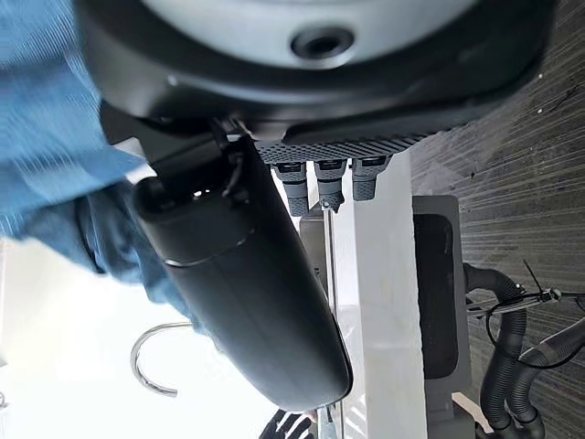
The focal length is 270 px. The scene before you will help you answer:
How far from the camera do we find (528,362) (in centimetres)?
53.7

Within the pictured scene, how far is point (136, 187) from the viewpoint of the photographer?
6.3 cm

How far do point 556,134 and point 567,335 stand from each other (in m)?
0.566

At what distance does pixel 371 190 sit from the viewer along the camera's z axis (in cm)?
18.7

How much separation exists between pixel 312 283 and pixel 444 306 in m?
0.375

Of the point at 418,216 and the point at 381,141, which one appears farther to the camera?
the point at 418,216

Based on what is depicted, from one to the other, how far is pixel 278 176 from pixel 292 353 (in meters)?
0.102

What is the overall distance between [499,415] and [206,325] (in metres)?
0.731

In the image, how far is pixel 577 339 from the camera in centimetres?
54.8

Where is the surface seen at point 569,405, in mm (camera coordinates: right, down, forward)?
(777, 487, 748)

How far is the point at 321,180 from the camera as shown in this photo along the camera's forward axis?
169 millimetres

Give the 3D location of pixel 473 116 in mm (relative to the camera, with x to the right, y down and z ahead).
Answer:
(40, -24, 60)

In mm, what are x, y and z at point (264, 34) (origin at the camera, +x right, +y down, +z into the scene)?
(-4, -30, 43)

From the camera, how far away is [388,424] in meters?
0.267

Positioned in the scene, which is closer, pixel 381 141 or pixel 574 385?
pixel 381 141

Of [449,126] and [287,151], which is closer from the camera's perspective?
[449,126]

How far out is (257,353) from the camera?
0.079m

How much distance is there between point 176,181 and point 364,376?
0.908 ft

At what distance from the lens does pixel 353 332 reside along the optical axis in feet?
0.946

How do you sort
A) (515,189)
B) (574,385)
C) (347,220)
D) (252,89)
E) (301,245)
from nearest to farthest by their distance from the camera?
(252,89) < (301,245) < (347,220) < (574,385) < (515,189)

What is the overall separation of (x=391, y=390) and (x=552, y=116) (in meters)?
0.962

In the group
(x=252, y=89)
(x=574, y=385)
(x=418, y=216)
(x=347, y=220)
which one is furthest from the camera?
(x=574, y=385)

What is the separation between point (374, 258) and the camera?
26.8cm
